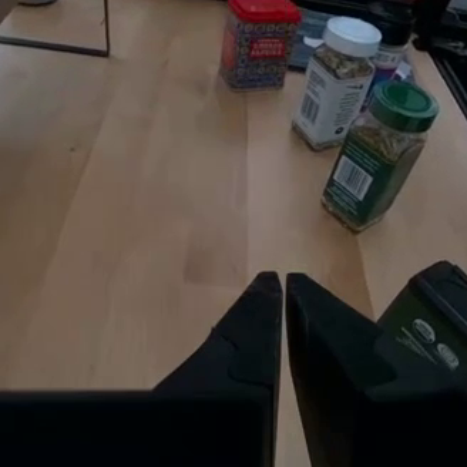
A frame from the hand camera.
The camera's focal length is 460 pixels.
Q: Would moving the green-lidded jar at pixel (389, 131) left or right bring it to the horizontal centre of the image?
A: Left
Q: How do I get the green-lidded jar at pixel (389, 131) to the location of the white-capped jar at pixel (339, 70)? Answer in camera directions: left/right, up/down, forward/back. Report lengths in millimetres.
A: Left by 18 millimeters, up by 62 millimeters, forward by 71 millimeters
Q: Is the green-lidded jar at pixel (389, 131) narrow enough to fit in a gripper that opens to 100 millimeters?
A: Yes
